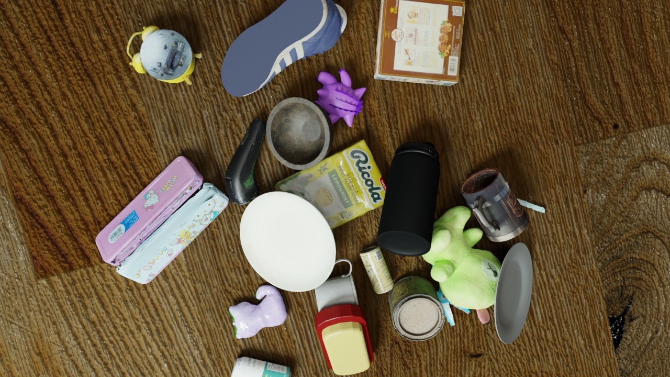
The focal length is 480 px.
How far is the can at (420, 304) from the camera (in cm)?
85.0
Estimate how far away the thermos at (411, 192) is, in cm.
80.7
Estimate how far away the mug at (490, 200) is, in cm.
83.4
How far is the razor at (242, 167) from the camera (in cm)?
83.4
